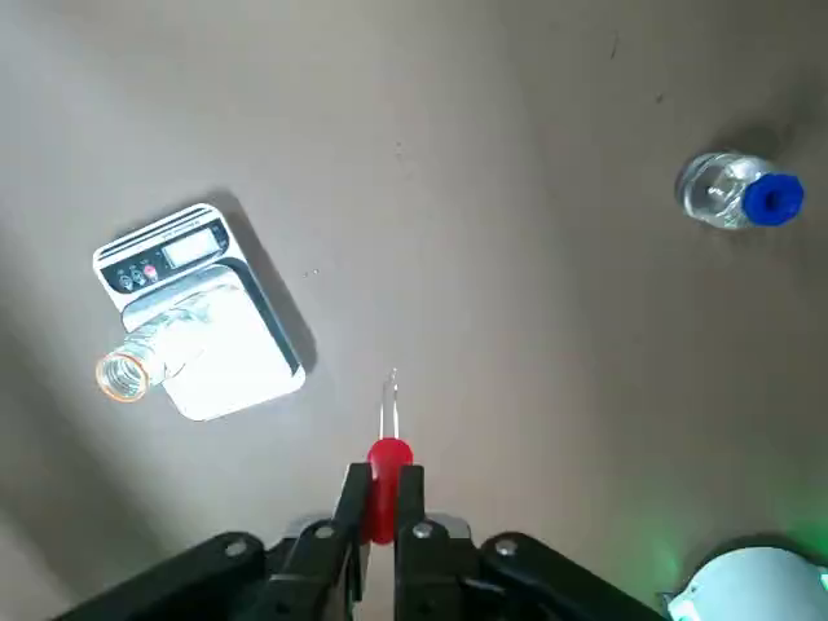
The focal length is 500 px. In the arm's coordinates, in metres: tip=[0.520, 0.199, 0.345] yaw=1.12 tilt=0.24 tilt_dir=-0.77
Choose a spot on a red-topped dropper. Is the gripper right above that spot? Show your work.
Red-topped dropper: at (387, 468)
Going straight down, the gripper lands at: (434, 249)
Offset right in the image ≈ 0.001 m
Offset up in the image ≈ 0.006 m (measured in the arm's xy plane; from this camera angle, the point appears below the landing spot)
Image right, in the arm's axes = (cos(yaw), sin(yaw)) = (cos(1.12), sin(1.12)) = (0.436, 0.900)
Image up, in the arm's axes = (-sin(yaw), cos(yaw)) = (-0.900, 0.436)
Move = offset right * image right + offset up * image up = 0.001 * (0.436, 0.900) + 0.006 * (-0.900, 0.436) = (-0.005, 0.004) m
Goal = tip + move = (0.520, 0.199) + (-0.005, 0.004) = (0.515, 0.203) m
Distance to move = sqrt((-0.005)^2 + 0.004^2) = 0.006 m
Lined up (within 0.02 m)? 0.006 < 0.02, so yes
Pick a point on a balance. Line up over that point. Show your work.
Balance: at (198, 312)
Going straight down, the gripper lands at: (434, 249)
Offset right in the image ≈ -0.221 m
Offset up in the image ≈ -0.053 m
Image right, in the arm's axes = (cos(yaw), sin(yaw)) = (cos(1.12), sin(1.12)) = (0.436, 0.900)
Image up, in the arm's axes = (-sin(yaw), cos(yaw)) = (-0.900, 0.436)
Move = offset right * image right + offset up * image up = -0.221 * (0.436, 0.900) + (-0.053) * (-0.900, 0.436) = (-0.049, -0.222) m
Goal = tip + move = (0.520, 0.199) + (-0.049, -0.222) = (0.471, -0.023) m
Distance to move = sqrt((-0.049)^2 + (-0.222)^2) = 0.227 m
Already lined up (within 0.02 m)? 0.227 >= 0.02, so no
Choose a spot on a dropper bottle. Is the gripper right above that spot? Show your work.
Dropper bottle: at (740, 196)
Going straight down, the gripper lands at: (434, 249)
Offset right in the image ≈ 0.222 m
Offset up in the image ≈ 0.060 m
Image right, in the arm's axes = (cos(yaw), sin(yaw)) = (cos(1.12), sin(1.12)) = (0.436, 0.900)
Image up, in the arm's axes = (-sin(yaw), cos(yaw)) = (-0.900, 0.436)
Move = offset right * image right + offset up * image up = 0.222 * (0.436, 0.900) + 0.060 * (-0.900, 0.436) = (0.043, 0.226) m
Goal = tip + move = (0.520, 0.199) + (0.043, 0.226) = (0.563, 0.425) m
Distance to move = sqrt(0.043^2 + 0.226^2) = 0.230 m
Lined up (within 0.02 m)? 0.230 >= 0.02, so no
